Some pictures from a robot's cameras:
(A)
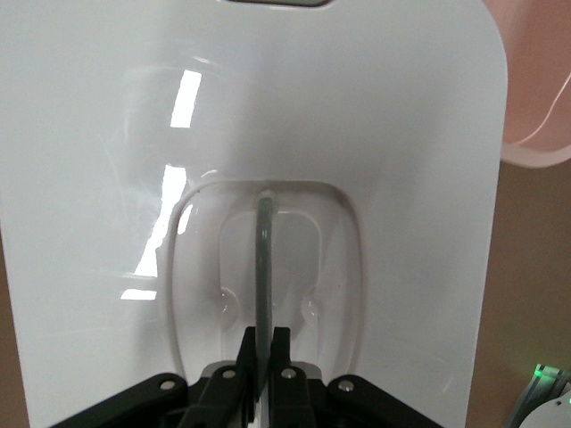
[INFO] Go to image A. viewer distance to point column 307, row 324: 190 millimetres.
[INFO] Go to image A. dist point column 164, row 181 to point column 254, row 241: 53 millimetres.
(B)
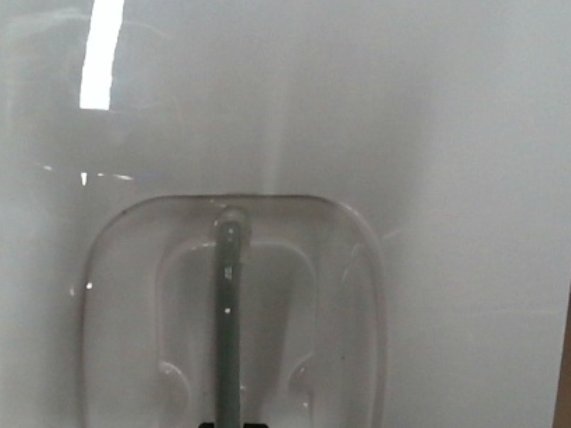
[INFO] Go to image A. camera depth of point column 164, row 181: 167 millimetres.
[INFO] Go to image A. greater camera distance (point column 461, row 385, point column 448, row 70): Point column 461, row 385.
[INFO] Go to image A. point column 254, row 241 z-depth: 174 millimetres.
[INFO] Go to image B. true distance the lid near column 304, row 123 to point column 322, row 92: 13 millimetres.
